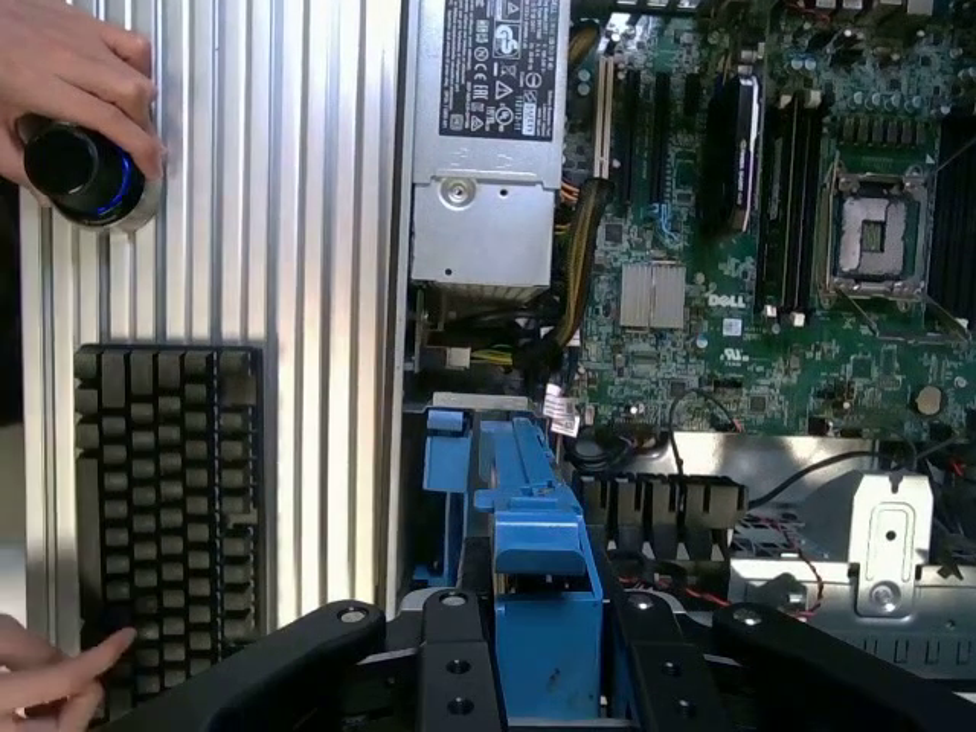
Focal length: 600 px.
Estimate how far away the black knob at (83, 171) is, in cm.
38.3
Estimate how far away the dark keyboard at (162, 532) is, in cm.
40.3
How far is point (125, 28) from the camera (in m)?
0.42
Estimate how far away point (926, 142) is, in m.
0.42
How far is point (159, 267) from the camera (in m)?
0.43
